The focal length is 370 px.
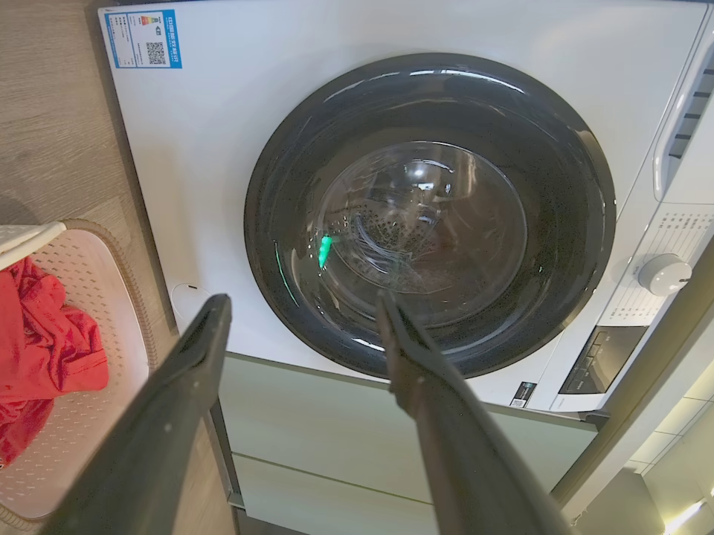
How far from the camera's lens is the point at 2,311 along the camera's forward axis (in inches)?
13.34

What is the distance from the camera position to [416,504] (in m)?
0.952

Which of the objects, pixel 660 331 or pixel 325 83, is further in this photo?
pixel 660 331

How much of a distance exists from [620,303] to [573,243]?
14.2cm

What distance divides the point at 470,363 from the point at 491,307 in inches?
3.85

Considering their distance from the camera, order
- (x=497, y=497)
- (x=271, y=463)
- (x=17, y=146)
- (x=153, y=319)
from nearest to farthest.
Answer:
(x=497, y=497)
(x=17, y=146)
(x=153, y=319)
(x=271, y=463)

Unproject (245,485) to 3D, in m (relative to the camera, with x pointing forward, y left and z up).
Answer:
(1.121, 0.351, -0.689)

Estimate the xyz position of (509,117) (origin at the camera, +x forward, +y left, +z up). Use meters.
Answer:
(0.397, -0.160, 0.159)

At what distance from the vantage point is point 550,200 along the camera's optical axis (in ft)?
1.473

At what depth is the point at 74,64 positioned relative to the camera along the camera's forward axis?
1.442 ft

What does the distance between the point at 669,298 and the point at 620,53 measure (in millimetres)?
345

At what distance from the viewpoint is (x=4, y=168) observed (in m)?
0.369

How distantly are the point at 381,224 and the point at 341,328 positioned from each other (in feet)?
0.603

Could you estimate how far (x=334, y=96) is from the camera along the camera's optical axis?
420 millimetres

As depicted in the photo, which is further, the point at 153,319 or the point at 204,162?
the point at 153,319

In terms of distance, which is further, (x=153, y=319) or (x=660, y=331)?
(x=153, y=319)

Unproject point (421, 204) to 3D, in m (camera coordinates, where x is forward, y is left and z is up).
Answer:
(0.519, -0.088, 0.088)

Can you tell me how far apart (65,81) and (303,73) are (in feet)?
1.074

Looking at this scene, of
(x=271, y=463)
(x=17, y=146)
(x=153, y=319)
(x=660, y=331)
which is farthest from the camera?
(x=271, y=463)

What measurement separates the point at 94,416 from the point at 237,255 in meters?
0.304

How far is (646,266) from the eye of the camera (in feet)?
1.628

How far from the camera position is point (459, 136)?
0.441 meters

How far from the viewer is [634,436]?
2.141 ft
